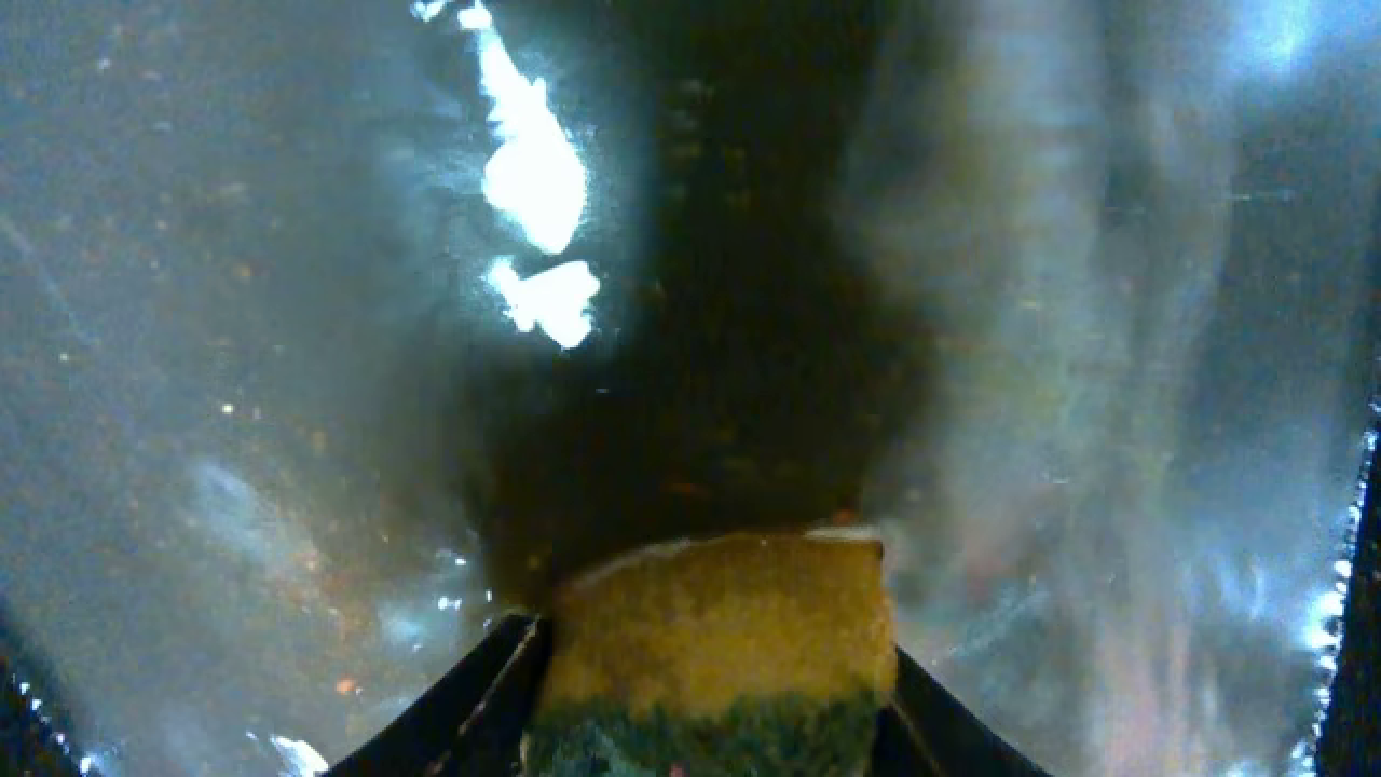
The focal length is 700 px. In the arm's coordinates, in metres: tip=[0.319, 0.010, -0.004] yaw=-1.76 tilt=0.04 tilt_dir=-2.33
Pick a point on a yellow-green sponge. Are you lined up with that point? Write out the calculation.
Yellow-green sponge: at (723, 637)
Where the gripper would land: (682, 642)
Error right in the image: about 0.004 m
Error up in the image: about 0.018 m
Image right, in the arm's axes = (cos(yaw), sin(yaw)) = (cos(-1.76), sin(-1.76)) = (-0.188, -0.982)
Image up, in the arm's axes = (-sin(yaw), cos(yaw)) = (0.982, -0.188)
Move = error right * image right + error up * image up = 0.004 * (-0.188, -0.982) + 0.018 * (0.982, -0.188) = (0.017, -0.007) m
Target = tip + move = (0.319, 0.010) + (0.017, -0.007) = (0.336, 0.003) m
Length of the move = sqrt(0.017^2 + (-0.007)^2) = 0.018 m
Lined up (within 0.02 m)? 0.018 < 0.02, so yes
